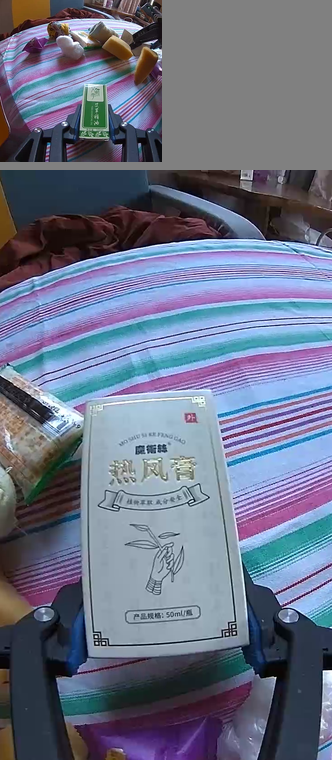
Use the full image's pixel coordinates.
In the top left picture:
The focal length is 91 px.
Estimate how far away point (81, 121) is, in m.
0.09
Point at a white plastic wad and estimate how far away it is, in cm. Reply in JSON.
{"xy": [70, 47], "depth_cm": 17.2}
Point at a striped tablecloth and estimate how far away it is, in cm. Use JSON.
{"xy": [51, 75], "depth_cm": 15.3}
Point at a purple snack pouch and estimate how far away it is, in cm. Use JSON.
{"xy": [35, 45], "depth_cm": 16.0}
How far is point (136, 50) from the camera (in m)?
0.23
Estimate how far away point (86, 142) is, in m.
0.10
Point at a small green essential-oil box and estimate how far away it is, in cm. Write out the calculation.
Pixel: (94, 110)
Opposite edges: (81, 111), (108, 111)
Size in the image = 108 - 81 = 27 px
Physical size ≈ 2.9 cm
Distance from the camera = focal length * physical size / size in the image = 91 * 2.9 / 27 = 9.8 cm
